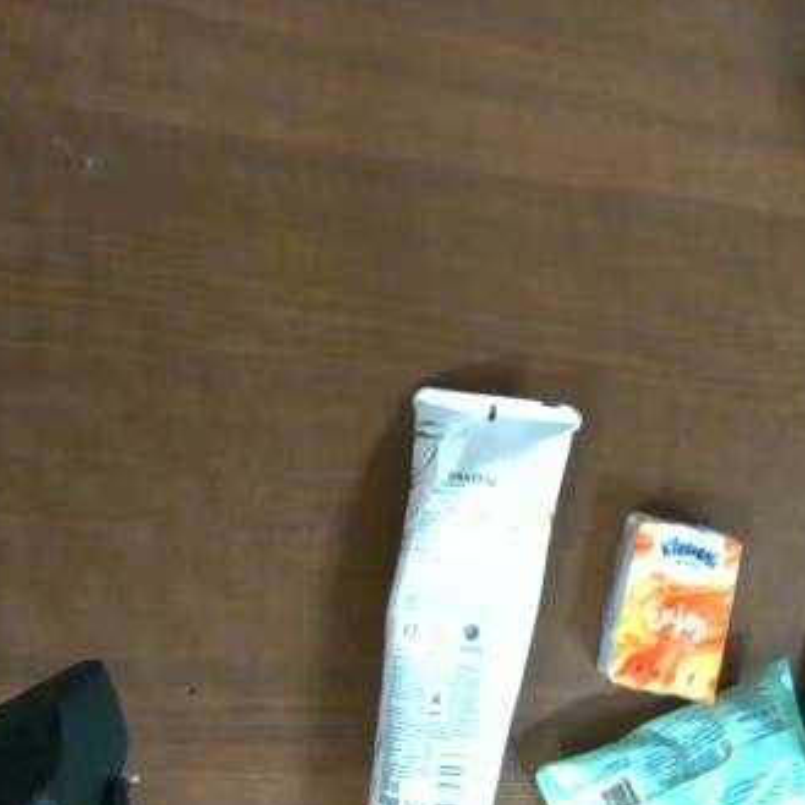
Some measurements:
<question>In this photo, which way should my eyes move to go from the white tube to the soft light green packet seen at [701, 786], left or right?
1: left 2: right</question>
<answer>2</answer>
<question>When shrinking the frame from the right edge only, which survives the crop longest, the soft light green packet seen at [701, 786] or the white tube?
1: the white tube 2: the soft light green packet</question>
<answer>1</answer>
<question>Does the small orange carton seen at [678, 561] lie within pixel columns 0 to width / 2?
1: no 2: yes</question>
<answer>1</answer>
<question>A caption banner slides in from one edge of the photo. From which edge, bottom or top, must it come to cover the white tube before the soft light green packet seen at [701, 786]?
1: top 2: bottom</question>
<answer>1</answer>
